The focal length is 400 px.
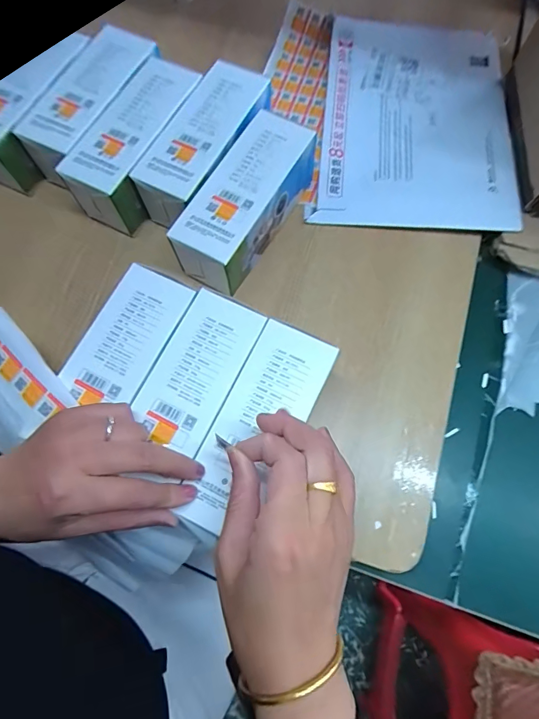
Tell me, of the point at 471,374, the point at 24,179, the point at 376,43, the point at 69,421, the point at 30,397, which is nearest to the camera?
the point at 69,421

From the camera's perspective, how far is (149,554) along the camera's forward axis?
33.8cm

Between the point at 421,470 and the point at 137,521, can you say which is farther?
the point at 421,470

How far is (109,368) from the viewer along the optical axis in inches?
13.51

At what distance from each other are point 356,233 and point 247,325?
0.658 feet

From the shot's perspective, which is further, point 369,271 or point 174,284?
point 369,271

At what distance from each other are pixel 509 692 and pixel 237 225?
28.01 inches

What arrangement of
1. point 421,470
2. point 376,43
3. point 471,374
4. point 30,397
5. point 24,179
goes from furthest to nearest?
1. point 376,43
2. point 24,179
3. point 471,374
4. point 421,470
5. point 30,397

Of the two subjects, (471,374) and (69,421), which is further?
(471,374)

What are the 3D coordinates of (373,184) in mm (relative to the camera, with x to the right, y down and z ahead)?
(120, -203, 462)

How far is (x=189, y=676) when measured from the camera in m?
0.510

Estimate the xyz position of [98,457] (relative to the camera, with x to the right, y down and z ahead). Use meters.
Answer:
(-0.113, 0.065, 0.263)

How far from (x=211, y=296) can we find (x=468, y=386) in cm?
28.0

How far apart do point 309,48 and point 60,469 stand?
1.989 ft

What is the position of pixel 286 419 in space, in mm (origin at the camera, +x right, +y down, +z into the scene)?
(11, 40, 263)

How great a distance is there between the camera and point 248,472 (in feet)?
0.805

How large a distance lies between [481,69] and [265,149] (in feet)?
1.140

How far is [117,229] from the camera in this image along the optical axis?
1.506 feet

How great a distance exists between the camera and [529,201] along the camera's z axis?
439 millimetres

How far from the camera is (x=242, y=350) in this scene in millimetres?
344

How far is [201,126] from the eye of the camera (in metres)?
0.419

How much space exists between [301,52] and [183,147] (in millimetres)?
279

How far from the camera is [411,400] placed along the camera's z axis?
0.399 metres
